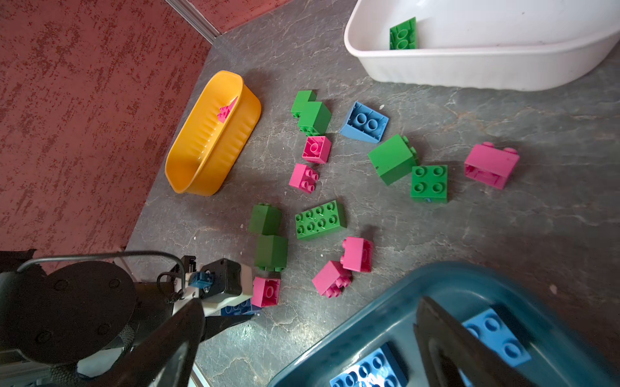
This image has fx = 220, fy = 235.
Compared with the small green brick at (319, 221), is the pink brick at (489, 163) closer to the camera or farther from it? Closer.
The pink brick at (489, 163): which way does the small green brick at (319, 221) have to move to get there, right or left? Right.
